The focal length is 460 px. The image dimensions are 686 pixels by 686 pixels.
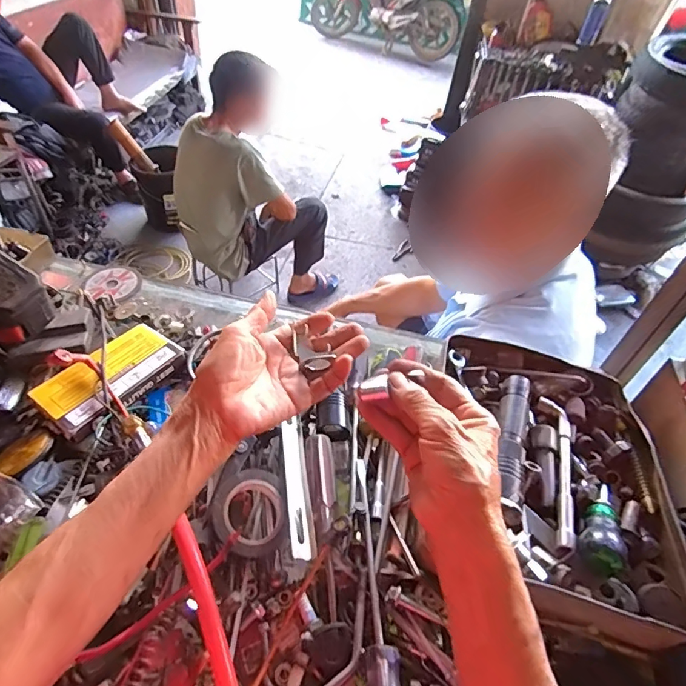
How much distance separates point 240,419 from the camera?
1.113 ft

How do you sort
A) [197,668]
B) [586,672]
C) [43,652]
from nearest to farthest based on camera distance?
[43,652] < [197,668] < [586,672]

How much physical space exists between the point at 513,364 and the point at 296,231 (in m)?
1.351

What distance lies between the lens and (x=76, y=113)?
6.484 feet

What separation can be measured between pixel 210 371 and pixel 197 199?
1.368 metres

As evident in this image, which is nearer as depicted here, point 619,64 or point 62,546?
point 62,546

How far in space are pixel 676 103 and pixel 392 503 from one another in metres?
1.913

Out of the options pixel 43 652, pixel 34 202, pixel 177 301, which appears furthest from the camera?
pixel 34 202

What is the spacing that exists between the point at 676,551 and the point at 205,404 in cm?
38.4

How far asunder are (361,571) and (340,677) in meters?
0.068

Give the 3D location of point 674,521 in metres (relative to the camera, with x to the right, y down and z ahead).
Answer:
(0.266, 0.143, 0.405)

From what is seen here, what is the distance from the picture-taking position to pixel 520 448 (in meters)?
0.425

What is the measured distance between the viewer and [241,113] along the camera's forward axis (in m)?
1.447

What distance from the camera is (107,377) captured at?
1.465ft

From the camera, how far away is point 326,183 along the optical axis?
2.670 meters

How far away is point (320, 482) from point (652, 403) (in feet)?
1.229

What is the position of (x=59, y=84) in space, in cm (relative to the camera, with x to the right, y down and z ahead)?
(-129.1, -117.8, 192.5)

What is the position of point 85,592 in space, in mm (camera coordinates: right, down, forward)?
(-159, 153, 280)

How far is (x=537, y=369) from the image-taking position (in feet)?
1.669

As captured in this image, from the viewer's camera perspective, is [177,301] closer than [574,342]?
Yes

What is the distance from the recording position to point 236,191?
1.494m

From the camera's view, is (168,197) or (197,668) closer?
(197,668)

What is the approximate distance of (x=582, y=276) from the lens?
2.314ft
